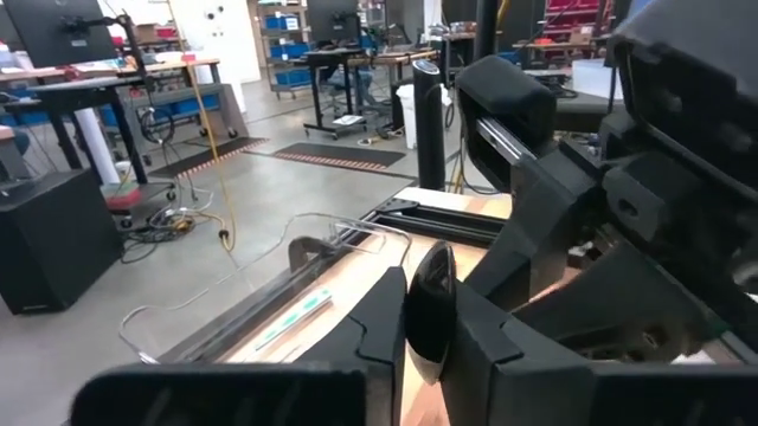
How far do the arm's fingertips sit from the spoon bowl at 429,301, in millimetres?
21 millimetres.

